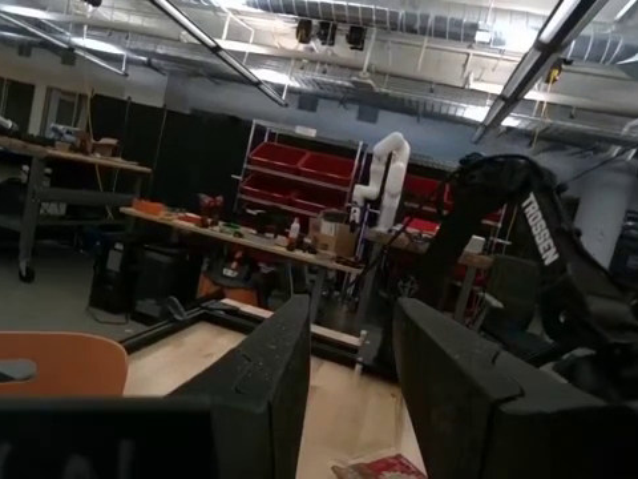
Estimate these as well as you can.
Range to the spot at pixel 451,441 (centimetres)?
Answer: 7 centimetres
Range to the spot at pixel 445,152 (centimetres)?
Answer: 473 centimetres
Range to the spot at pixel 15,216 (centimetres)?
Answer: 331 centimetres
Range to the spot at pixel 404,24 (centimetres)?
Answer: 334 centimetres
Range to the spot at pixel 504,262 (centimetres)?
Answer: 327 centimetres
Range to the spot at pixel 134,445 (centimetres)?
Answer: 3 centimetres
